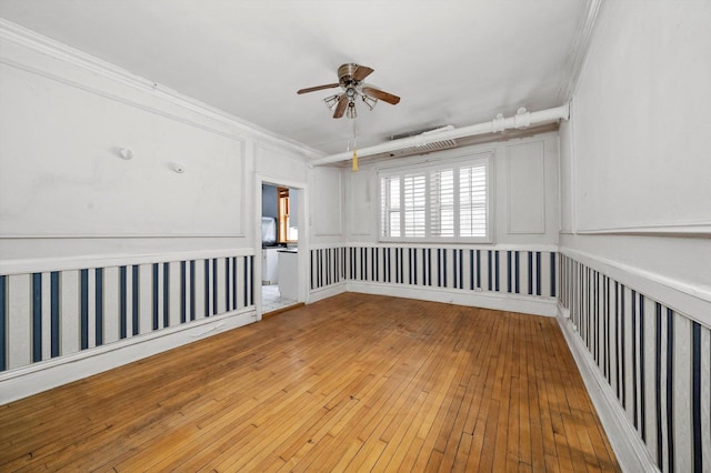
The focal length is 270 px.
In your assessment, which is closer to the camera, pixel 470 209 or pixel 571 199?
pixel 571 199

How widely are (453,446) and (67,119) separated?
385 cm

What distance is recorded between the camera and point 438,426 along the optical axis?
1709 millimetres

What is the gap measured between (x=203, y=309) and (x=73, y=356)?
3.72 ft

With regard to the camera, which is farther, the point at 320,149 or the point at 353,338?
the point at 320,149

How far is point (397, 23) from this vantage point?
6.64 feet

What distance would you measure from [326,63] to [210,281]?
9.20 ft

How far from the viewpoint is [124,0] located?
1.80m

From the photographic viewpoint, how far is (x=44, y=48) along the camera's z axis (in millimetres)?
2176

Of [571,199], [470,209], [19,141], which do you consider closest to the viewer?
[19,141]

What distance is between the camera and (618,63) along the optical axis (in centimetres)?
152

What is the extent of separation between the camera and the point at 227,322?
11.5ft

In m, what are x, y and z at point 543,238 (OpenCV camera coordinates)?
(2.81, 0.02, 3.99)

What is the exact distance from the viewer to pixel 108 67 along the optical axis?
247cm

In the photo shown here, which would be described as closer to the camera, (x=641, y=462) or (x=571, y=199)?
(x=641, y=462)

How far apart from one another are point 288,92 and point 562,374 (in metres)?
3.83

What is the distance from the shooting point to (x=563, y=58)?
2.42 meters

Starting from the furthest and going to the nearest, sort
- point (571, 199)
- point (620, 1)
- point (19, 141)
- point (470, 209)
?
point (470, 209), point (571, 199), point (19, 141), point (620, 1)

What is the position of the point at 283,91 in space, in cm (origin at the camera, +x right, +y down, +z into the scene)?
(-79, -161, 296)

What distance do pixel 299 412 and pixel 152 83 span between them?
3408mm

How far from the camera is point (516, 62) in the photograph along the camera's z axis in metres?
2.50

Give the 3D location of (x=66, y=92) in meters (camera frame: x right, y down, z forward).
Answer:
(-2.49, -1.24, 2.30)

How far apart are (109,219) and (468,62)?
12.1ft
